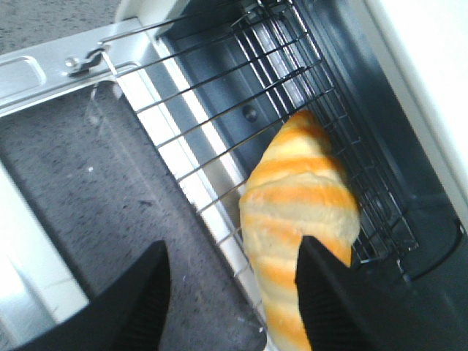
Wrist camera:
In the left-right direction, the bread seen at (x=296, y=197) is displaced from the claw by 0.034m right.
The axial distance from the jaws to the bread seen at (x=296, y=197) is 0.083m.
